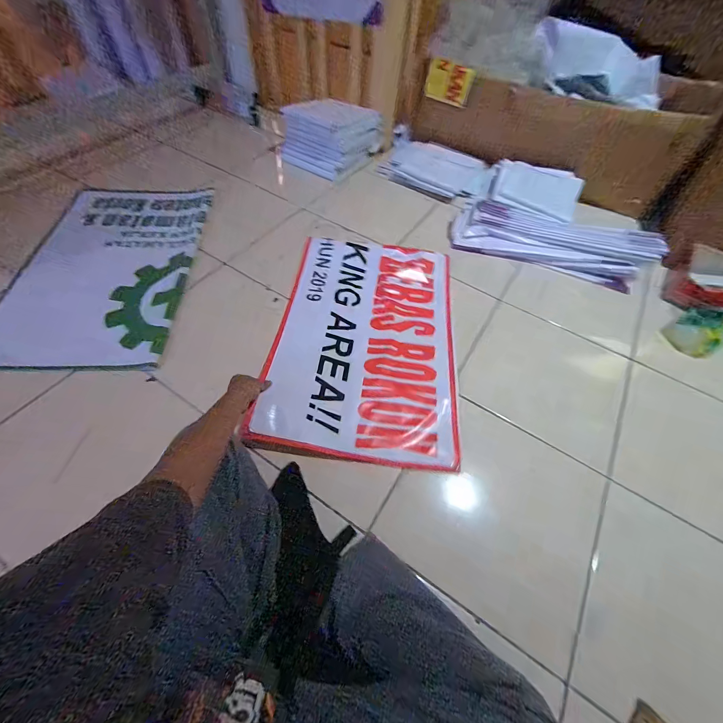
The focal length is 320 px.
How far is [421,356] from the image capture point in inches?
35.46

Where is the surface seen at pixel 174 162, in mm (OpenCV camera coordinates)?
(-981, -1043, 1679)

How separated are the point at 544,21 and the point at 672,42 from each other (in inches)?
25.96

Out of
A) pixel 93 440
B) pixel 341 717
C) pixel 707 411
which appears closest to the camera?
pixel 341 717

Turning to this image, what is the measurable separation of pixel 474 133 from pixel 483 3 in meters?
0.423

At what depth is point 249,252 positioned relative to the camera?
116.8 cm

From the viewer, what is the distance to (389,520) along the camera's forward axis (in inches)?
25.99

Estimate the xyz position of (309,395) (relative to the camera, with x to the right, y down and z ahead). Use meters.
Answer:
(-0.128, 0.083, 0.793)

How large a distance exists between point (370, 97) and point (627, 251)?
4.206 ft

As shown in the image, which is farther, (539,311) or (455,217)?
(455,217)

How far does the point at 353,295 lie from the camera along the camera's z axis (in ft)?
3.315

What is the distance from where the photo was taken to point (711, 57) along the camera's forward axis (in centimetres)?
133.3

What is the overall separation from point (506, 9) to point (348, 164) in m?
0.804

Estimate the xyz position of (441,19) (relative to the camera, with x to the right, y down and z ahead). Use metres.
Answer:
(0.340, -1.443, 1.353)

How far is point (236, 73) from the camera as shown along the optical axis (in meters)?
1.680

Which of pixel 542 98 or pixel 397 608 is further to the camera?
pixel 542 98

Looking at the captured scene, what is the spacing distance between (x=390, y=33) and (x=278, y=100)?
766mm

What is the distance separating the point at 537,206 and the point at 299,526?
50.78 inches

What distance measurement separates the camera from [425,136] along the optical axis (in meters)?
1.591

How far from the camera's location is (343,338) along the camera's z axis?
2.977 feet

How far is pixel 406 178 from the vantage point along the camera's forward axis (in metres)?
1.525

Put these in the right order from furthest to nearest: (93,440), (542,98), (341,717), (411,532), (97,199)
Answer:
(542,98) > (97,199) > (93,440) > (411,532) > (341,717)

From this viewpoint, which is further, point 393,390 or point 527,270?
point 527,270
